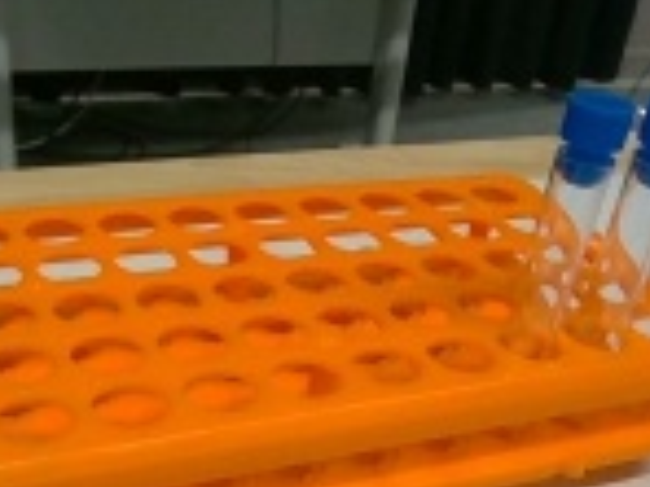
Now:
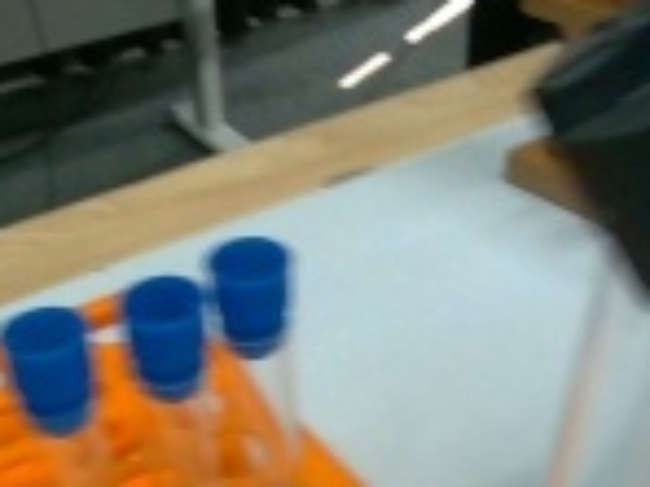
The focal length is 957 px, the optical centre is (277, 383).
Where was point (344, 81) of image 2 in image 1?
hidden
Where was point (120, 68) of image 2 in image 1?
[297, 101]
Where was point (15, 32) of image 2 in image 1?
[223, 42]
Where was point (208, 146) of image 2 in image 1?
hidden
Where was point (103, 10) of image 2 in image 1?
[306, 41]
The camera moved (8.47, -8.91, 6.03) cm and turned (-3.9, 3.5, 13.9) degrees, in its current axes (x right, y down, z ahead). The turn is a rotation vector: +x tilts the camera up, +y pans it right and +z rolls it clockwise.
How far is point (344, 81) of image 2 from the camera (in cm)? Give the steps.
Same point in image 1: hidden, so can't triangulate
Depth by eye ≈ 213.0 cm
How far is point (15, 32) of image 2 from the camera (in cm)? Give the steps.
Same point in image 1: (223, 42)
Lens distortion: small
Without the rotation = (223, 42) rotated by (3.9, -3.5, -13.9) degrees = (71, -5)
Shift in x = 71 - 15 = 56 px
Pixels from centre = 71 - 277 = -206 px
Depth = (focal length × move right - pixels from centre × move ahead) / shift = (957 × 8.47 - (-206) × 6.03) / 56 = (8105.79 - (-1242.18)) / 56 = 9347.97 / 56 = 166.9 cm
